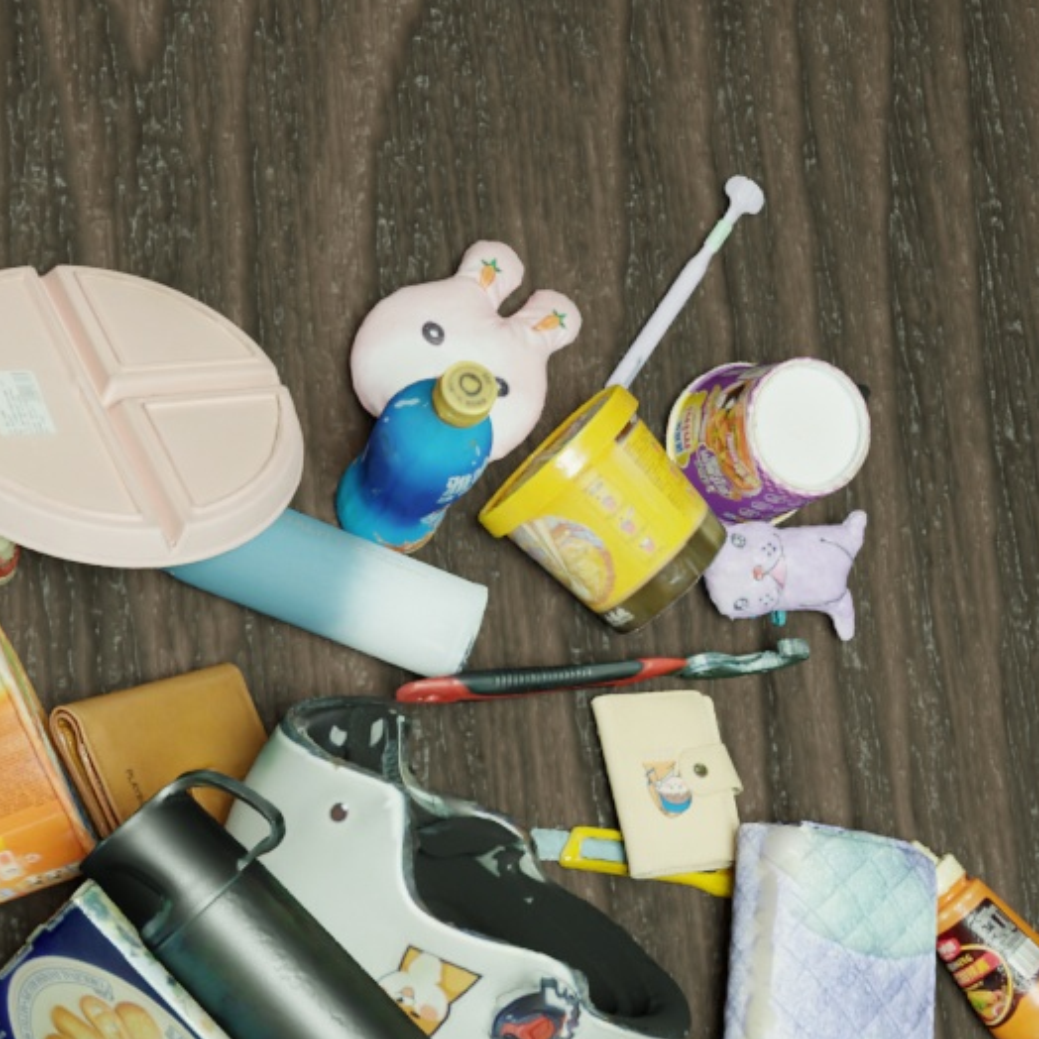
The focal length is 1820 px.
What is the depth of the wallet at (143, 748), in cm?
99.8
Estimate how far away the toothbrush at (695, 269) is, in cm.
120.3
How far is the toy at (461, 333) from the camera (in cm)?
113.1
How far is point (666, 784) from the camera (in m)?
1.11
